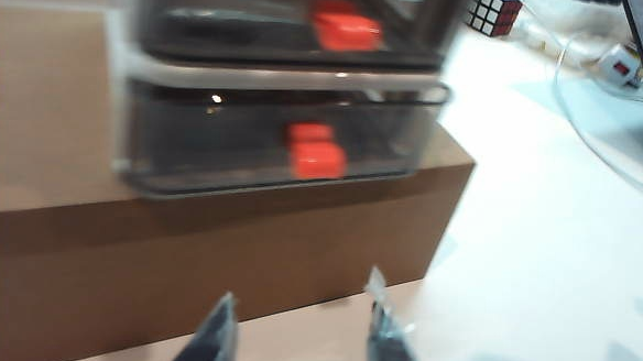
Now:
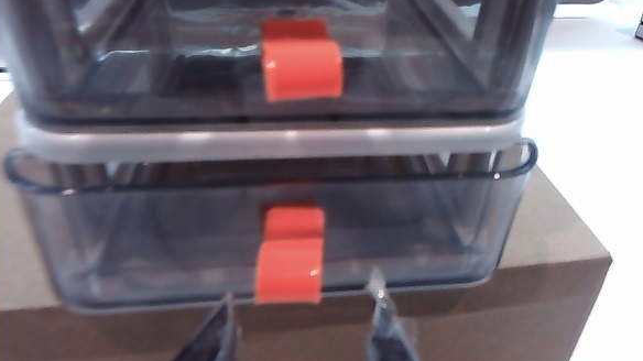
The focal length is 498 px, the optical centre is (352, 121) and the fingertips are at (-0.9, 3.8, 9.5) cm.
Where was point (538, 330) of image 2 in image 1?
[431, 211]
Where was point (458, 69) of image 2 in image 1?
[403, 38]
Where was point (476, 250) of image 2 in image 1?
[408, 154]
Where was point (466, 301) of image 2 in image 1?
[393, 192]
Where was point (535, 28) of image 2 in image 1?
[455, 19]
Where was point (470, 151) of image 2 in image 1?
[413, 90]
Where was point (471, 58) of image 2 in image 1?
[413, 32]
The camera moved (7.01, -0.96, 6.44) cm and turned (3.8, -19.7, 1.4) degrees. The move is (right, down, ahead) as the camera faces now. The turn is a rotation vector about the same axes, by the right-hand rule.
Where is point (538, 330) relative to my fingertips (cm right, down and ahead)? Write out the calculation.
Match in image 1: (431, 211)
Lens distortion: small
Without the rotation = (431, 211) rotated by (-3.8, 19.7, -1.4) degrees = (631, 255)
Parallax in x = 631 − 538 = 93 px
Pixels from centre = 631 − 352 = 279 px
Depth = (focal length × move right − pixels from centre × move ahead) / parallax = (498 × 7.01 − 279 × 6.44) / 93 = (3490.98 − 1796.76) / 93 = 1694.22 / 93 = 18.2 cm
Right of the camera = (x − centre x) × depth / focal length = (538 − 352) × 18.2 / 498 = 6.8 cm
Down from the camera = (y − centre y) × depth / focal length = (330 − 121) × 18.2 / 498 = 7.6 cm
Offset = (right, down, depth) − fingertips = (6.8, 7.6, 18.2) − (-0.9, 3.8, 9.5) = (7.7, 3.8, 8.7) cm
Between the fingers? no
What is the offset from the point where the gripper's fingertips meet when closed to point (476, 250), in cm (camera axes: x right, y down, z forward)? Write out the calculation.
Match in image 1: (408, 154)
Lens distortion: small
Without the rotation = (408, 154) rotated by (-3.8, 19.7, -1.4) degrees = (599, 189)
Parallax in x = 599 − 476 = 123 px
Pixels from centre = 599 − 352 = 247 px
Depth = (focal length × move right − pixels from centre × move ahead) / parallax = (498 × 7.01 − 247 × 6.44) / 123 = (3490.98 − 1590.68) / 123 = 1900.3 / 123 = 15.4 cm
Right of the camera = (x − centre x) × depth / focal length = (476 − 352) × 15.4 / 498 = 3.8 cm
Down from the camera = (y − centre y) × depth / focal length = (250 − 121) × 15.4 / 498 = 4.0 cm
Offset = (right, down, depth) − fingertips = (3.8, 4.0, 15.4) − (-0.9, 3.8, 9.5) = (4.7, 0.2, 5.9) cm
Between the fingers? no
